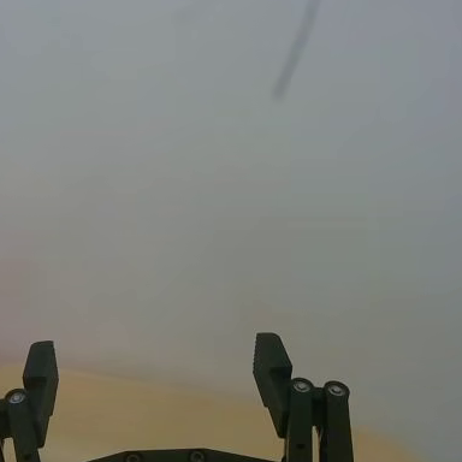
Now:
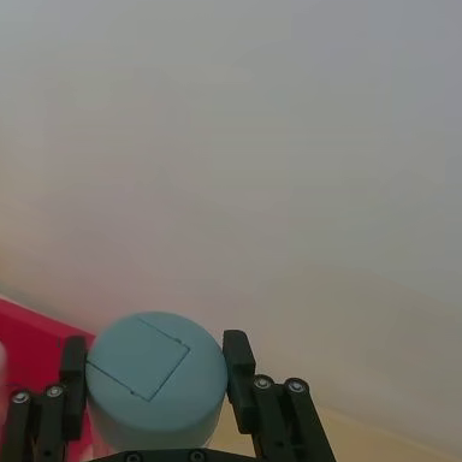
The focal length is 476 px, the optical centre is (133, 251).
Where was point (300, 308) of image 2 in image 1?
[96, 305]
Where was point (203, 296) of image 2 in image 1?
[16, 308]
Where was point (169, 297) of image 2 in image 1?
out of view
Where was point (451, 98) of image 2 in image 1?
[164, 124]
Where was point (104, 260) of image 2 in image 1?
out of view
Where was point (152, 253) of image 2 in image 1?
out of view
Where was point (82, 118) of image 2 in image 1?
out of view
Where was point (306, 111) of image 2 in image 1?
[68, 140]
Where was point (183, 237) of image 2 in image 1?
out of view
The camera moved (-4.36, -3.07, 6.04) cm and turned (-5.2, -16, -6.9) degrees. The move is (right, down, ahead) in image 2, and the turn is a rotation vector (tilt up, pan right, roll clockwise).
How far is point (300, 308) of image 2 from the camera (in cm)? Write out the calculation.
In image 1: (96, 305)
Lens distortion: small
Corrected for the turn = (96, 305) rotated by (5.2, 16, 6.9) degrees = (226, 265)
Shift in x = 226 − 300 = -74 px
Pixels from centre = 226 − 133 = 93 px
Depth = (focal length × move right − pixels from centre × move ahead) / shift = (476 × (-4.36) − 93 × 6.04) / (-74) = (-2075.36 − 561.72) / (-74) = -2637.08 / (-74) = 35.6 cm
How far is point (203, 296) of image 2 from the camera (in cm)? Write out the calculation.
In image 1: (16, 308)
Lens distortion: small
Corrected for the turn = (16, 308) rotated by (5.2, 16, 6.9) degrees = (148, 257)
Shift in x = 148 − 203 = -55 px
Pixels from centre = 148 − 133 = 15 px
Depth = (focal length × move right − pixels from centre × move ahead) / shift = (476 × (-4.36) − 15 × 6.04) / (-55) = (-2075.36 − 90.6) / (-55) = -2165.96 / (-55) = 39.4 cm
